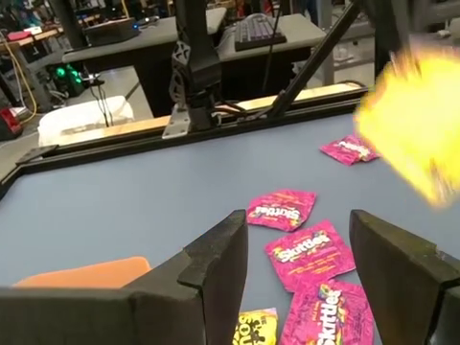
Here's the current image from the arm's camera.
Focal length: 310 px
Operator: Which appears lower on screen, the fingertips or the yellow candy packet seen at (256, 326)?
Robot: the yellow candy packet seen at (256, 326)
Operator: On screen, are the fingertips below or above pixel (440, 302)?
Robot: above
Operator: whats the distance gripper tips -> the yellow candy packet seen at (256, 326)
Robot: 17.4 centimeters
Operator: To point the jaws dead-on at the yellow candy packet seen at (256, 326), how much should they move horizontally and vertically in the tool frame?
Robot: 2.2 centimeters left, then 14.4 centimeters down
